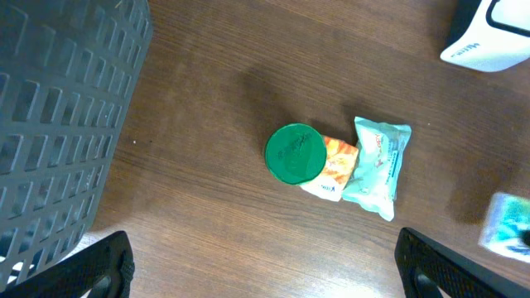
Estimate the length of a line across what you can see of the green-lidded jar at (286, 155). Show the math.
Real size ≈ 6.6 cm
Edges: (265, 161), (325, 146)
Size in pixels = √((325 − 265)² + (161 − 146)²) = 62 px
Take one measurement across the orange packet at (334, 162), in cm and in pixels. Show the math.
Real size ≈ 7.7 cm
Edges: (318, 196), (345, 142)
Size in pixels = √((345 − 318)² + (196 − 142)²) = 60 px
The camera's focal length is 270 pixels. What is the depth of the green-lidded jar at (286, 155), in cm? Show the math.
Depth = focal length × real size ÷ size in pixels = 270 × 6.6 ÷ 62 = 28.7 cm
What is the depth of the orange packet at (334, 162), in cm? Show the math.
Depth = focal length × real size ÷ size in pixels = 270 × 7.7 ÷ 60 = 34.6 cm
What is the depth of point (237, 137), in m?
0.364
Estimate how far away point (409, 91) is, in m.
0.373
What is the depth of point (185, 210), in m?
0.363
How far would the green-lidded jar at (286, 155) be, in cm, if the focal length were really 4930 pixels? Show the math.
Depth = focal length × real size ÷ size in pixels = 4930 × 6.6 ÷ 62 = 524.8 cm
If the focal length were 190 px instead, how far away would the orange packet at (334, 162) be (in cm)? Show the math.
Depth = focal length × real size ÷ size in pixels = 190 × 7.7 ÷ 60 = 24.4 cm
